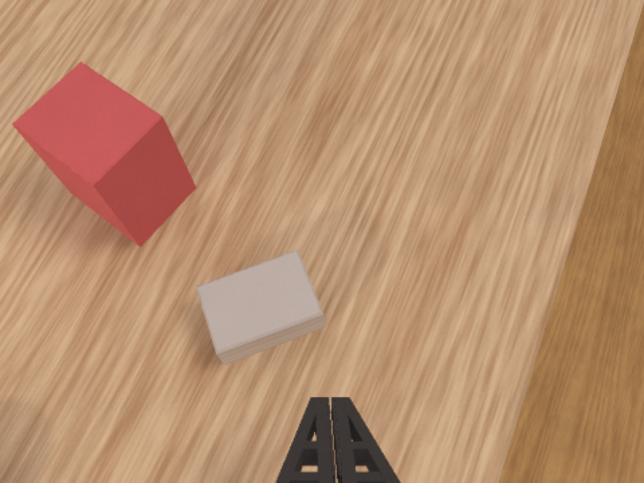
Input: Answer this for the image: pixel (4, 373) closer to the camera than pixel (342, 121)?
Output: Yes.
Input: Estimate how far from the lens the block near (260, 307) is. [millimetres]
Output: 237
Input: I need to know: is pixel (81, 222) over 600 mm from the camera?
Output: No.
